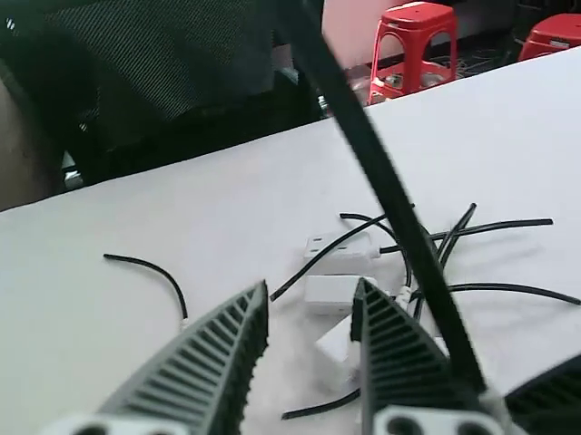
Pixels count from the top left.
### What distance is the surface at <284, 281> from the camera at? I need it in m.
Approx. 0.310 meters.

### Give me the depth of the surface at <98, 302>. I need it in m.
Approx. 0.340 meters.

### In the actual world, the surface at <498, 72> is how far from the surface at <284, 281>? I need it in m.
Approx. 0.382 meters.

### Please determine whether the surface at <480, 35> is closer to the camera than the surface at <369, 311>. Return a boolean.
False

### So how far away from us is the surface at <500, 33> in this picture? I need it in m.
Approx. 2.267 meters.

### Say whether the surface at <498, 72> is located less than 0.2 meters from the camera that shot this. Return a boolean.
False

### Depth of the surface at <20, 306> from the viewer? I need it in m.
Approx. 0.358 meters.

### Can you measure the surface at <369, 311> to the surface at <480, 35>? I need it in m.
Approx. 2.589 meters.

